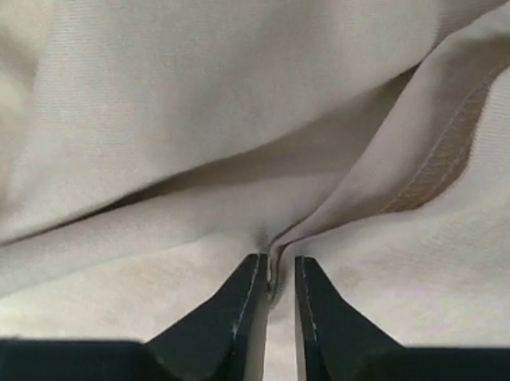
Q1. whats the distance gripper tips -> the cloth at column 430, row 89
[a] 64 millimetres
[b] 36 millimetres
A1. a

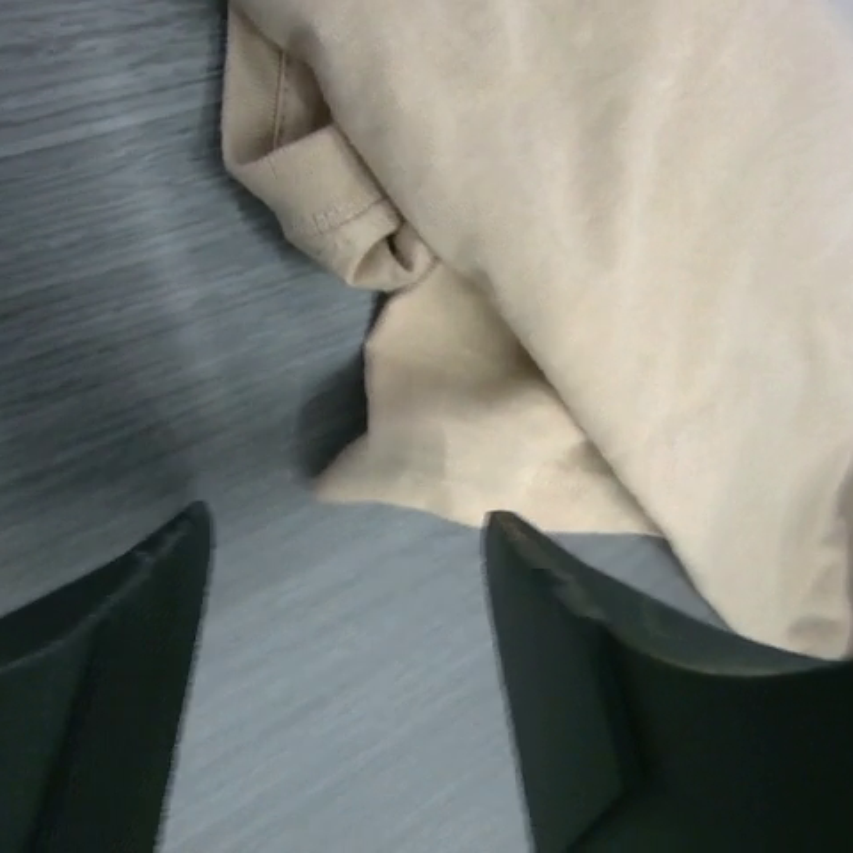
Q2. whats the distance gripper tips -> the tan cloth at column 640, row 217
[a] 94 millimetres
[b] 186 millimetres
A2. a

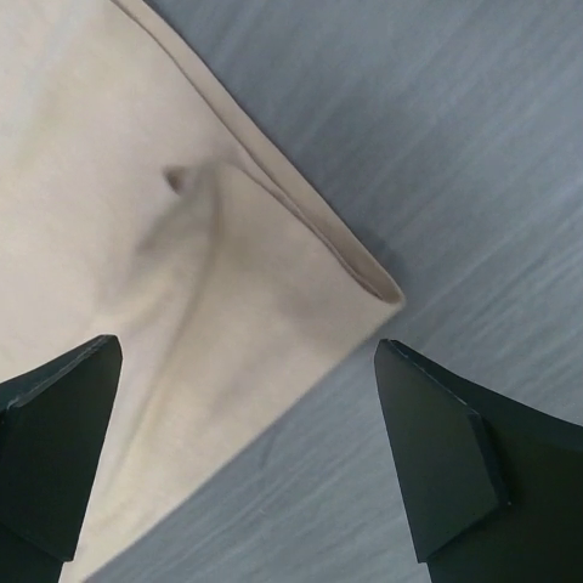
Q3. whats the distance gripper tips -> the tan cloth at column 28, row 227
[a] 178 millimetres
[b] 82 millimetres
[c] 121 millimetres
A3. a

